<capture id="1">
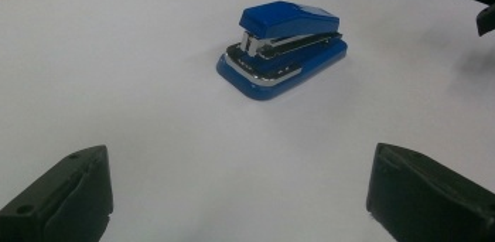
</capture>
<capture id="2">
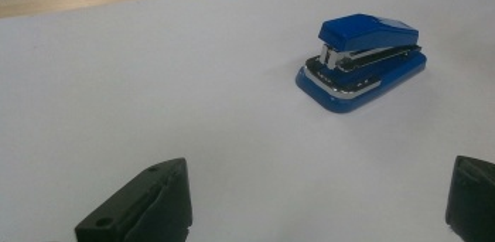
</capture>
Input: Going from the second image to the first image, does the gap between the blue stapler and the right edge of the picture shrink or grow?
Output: grow
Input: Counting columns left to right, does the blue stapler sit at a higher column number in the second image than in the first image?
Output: yes
